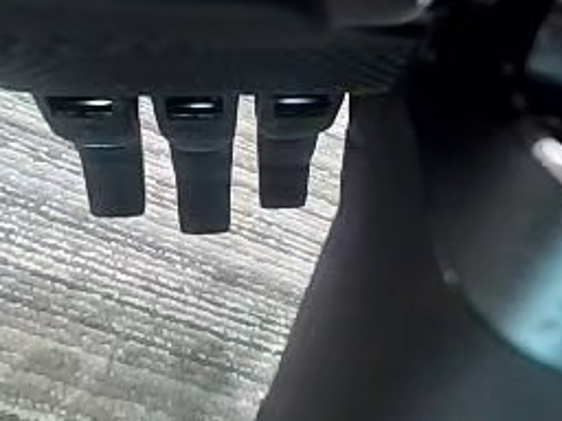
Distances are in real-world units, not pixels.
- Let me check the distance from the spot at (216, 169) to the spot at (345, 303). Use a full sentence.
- The actual distance between the spot at (216, 169) and the spot at (345, 303) is close to 85 mm.
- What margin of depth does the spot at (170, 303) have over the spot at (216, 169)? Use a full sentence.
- Subtracting the depth of the spot at (216, 169) from that of the spot at (170, 303) gives 102 mm.
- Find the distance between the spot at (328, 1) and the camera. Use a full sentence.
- By my estimate, the spot at (328, 1) is 61 mm from the camera.
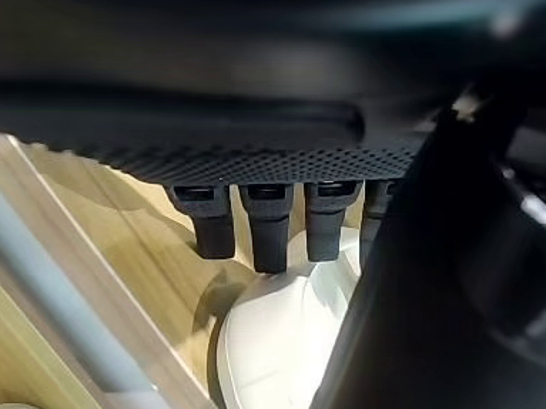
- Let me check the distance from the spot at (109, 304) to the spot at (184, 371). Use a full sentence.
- The actual distance between the spot at (109, 304) and the spot at (184, 371) is close to 33 mm.
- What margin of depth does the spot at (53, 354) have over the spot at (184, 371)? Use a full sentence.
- Subtracting the depth of the spot at (184, 371) from that of the spot at (53, 354) gives 281 mm.
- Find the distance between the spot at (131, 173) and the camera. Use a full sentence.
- By my estimate, the spot at (131, 173) is 84 mm from the camera.
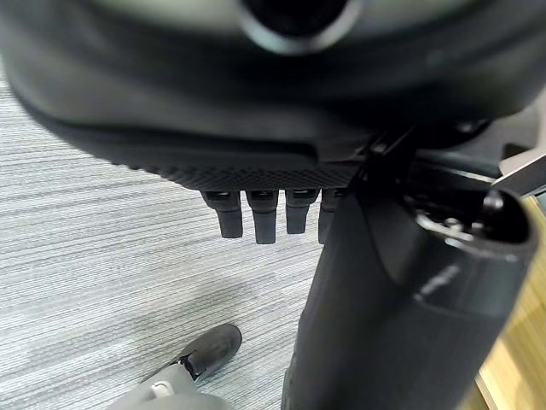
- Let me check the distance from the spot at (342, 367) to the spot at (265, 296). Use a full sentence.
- The actual distance between the spot at (342, 367) and the spot at (265, 296) is close to 499 mm.
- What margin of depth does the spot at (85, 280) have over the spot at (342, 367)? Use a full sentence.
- Subtracting the depth of the spot at (342, 367) from that of the spot at (85, 280) gives 382 mm.
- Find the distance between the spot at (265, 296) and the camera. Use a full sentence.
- By my estimate, the spot at (265, 296) is 549 mm from the camera.
